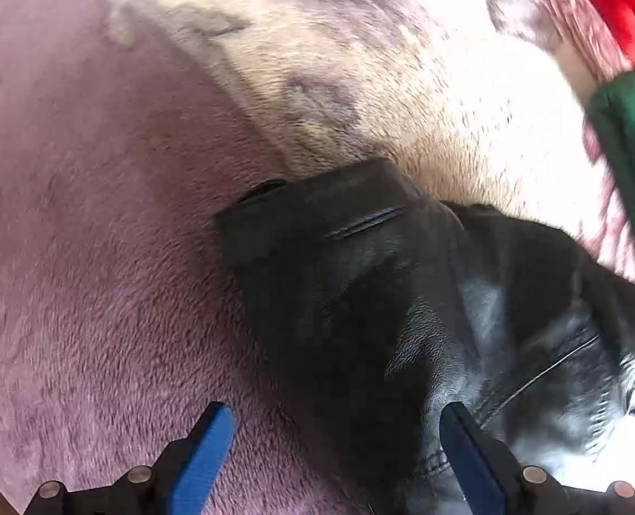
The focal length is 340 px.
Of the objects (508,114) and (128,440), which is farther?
(508,114)

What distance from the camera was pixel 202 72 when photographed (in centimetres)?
17.7

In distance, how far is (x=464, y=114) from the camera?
24.1 centimetres

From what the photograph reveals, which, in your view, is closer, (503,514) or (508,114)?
(503,514)

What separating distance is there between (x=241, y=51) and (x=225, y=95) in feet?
0.126

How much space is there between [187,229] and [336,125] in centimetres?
11.1

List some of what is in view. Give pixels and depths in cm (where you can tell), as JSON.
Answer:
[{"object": "fleece blanket", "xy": [71, 247], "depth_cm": 14.4}, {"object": "black leather jacket", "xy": [386, 315]}]

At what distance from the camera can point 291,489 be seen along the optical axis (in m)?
0.166

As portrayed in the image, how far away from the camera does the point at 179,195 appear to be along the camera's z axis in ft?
0.549

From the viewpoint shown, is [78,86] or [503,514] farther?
[78,86]

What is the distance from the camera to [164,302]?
0.158m

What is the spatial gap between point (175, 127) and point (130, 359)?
12.9cm

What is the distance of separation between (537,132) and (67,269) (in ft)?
1.338

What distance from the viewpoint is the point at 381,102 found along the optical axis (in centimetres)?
21.5

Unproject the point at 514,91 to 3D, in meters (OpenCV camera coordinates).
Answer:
(0.198, -0.181, 0.273)

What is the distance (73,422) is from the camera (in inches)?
5.14

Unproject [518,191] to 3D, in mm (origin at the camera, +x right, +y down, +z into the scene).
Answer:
(176, -65, 255)

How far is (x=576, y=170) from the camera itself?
0.993ft
